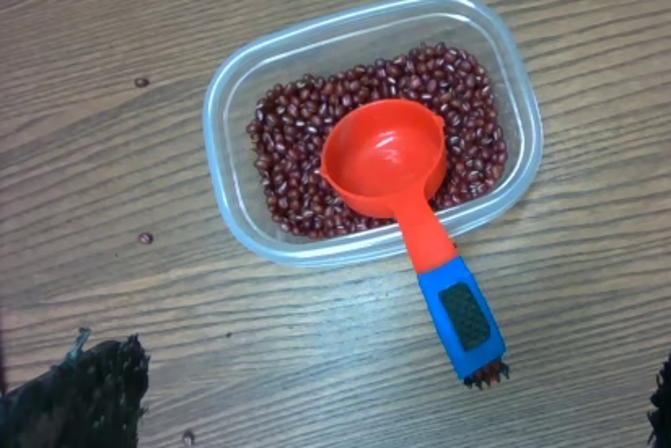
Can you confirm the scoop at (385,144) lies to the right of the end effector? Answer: No
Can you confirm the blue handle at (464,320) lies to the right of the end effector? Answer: Yes
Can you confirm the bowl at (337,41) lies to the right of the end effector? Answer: No
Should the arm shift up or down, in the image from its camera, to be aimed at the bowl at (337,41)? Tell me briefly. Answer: Shift up, then it points at the bowl at (337,41).
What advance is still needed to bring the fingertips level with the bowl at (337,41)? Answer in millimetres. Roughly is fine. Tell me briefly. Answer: 203mm from the fingertips.
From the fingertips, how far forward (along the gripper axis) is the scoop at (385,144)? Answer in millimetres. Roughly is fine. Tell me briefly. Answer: About 203mm.
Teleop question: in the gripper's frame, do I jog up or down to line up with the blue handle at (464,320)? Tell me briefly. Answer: Shift down.
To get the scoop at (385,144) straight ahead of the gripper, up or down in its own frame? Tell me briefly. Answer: Move the gripper down.
